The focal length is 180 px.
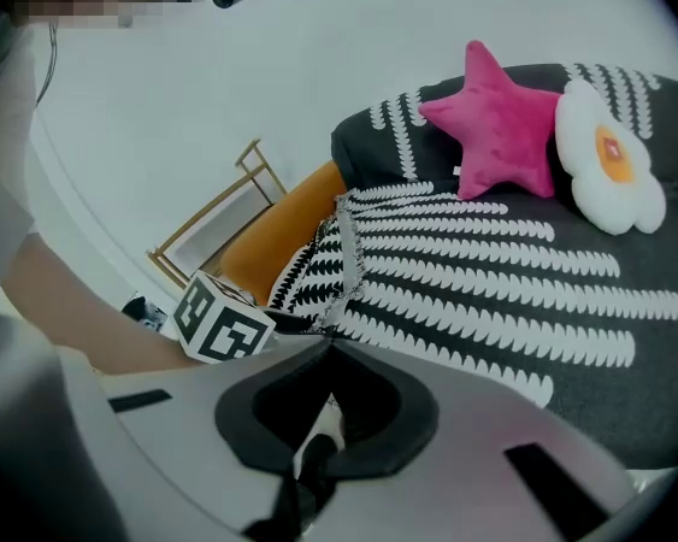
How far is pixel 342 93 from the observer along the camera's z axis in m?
0.504

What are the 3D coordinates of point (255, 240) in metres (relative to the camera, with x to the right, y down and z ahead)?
(-0.233, -0.084, 0.478)

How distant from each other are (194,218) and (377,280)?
2.449 ft

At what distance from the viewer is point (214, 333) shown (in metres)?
0.136

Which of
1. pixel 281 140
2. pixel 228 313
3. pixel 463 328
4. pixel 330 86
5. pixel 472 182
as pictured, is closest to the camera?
pixel 228 313

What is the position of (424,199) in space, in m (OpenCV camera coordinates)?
(0.246, -0.202, 0.469)

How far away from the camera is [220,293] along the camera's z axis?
14.3 cm

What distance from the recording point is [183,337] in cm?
12.8

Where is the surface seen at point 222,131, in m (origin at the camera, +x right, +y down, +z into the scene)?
(-0.728, -0.850, 0.823)

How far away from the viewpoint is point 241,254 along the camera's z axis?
458mm

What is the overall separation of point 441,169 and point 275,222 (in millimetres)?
531

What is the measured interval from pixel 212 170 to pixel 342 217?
3.052 feet

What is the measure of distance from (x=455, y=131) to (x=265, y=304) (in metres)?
0.674

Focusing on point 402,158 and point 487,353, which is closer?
point 487,353

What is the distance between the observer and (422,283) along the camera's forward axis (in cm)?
29.9

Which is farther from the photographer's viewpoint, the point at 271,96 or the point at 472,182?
the point at 271,96

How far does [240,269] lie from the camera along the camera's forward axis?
1.506ft

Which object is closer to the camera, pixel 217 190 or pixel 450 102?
pixel 450 102

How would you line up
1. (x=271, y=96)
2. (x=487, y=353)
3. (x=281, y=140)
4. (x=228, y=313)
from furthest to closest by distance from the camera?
(x=281, y=140), (x=271, y=96), (x=487, y=353), (x=228, y=313)

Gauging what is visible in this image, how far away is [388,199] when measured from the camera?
57.7 cm

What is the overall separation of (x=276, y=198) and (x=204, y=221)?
1.586ft

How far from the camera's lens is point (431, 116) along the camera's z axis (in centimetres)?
31.6

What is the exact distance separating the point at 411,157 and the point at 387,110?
7.01 inches
